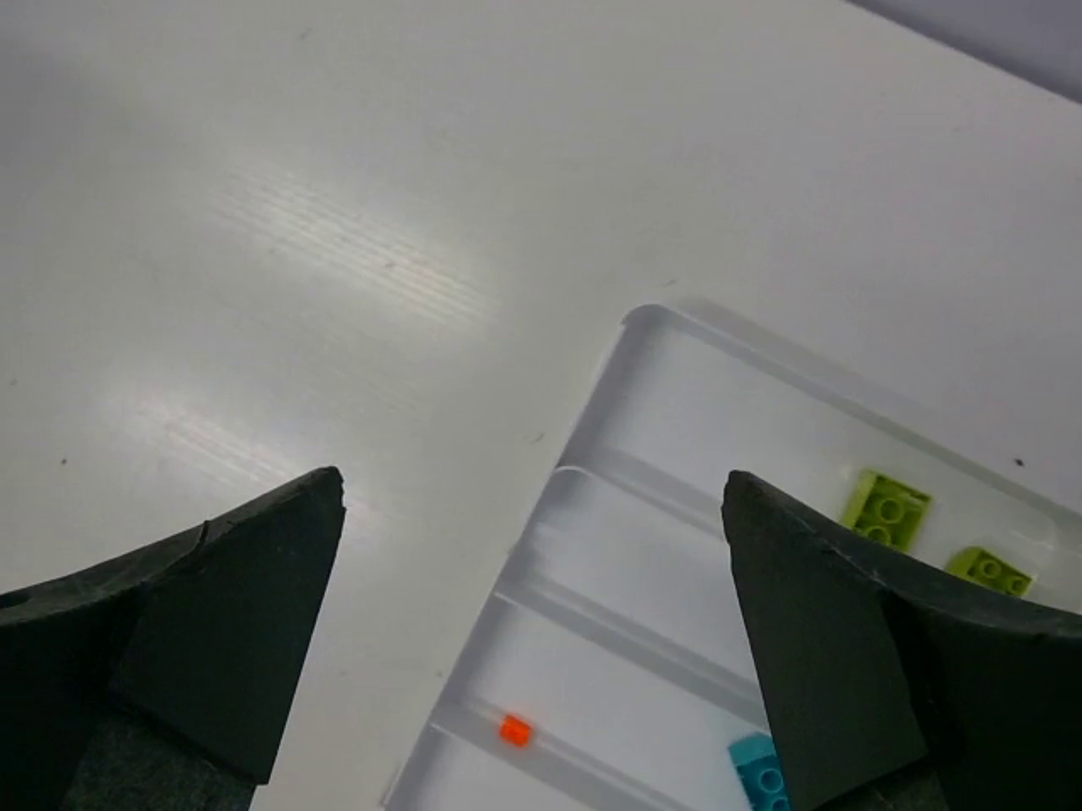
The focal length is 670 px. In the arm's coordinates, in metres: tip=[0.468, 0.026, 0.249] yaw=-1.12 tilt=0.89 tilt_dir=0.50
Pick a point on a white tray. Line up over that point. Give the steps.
White tray: pixel (606, 641)
Where the gripper would land: (577, 441)
Gap right in the image ≈ 0.016 m
Gap up in the image ≈ -0.113 m
Image right, in the arm's axes = (cos(yaw), sin(yaw)) = (cos(-1.12), sin(-1.12)) = (0.436, -0.900)
Image up, in the arm's axes = (-sin(yaw), cos(yaw)) = (0.900, 0.436)
Move = gap right × image right + gap up × image up = 0.016 × (0.436, -0.900) + (-0.113) × (0.900, 0.436) = (-0.095, -0.064) m
Target = tip + move = (0.468, 0.026) + (-0.095, -0.064) = (0.373, -0.038) m
Length of the move = √((-0.095)² + (-0.064)²) = 0.115 m
Lined up before moving (within 0.02 m)? 0.115 ≥ 0.02, so no
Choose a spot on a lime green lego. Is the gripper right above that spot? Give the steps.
Lime green lego: pixel (885, 511)
Where the gripper would land: (577, 441)
Gap right in the image ≈ 0.163 m
Gap up in the image ≈ -0.037 m
Image right, in the arm's axes = (cos(yaw), sin(yaw)) = (cos(-1.12), sin(-1.12)) = (0.436, -0.900)
Image up, in the arm's axes = (-sin(yaw), cos(yaw)) = (0.900, 0.436)
Move = gap right × image right + gap up × image up = 0.163 × (0.436, -0.900) + (-0.037) × (0.900, 0.436) = (0.038, -0.163) m
Target = tip + move = (0.468, 0.026) + (0.038, -0.163) = (0.506, -0.137) m
Length of the move = √(0.038² + (-0.163)²) = 0.167 m
Lined up (within 0.02 m)? 0.167 ≥ 0.02, so no
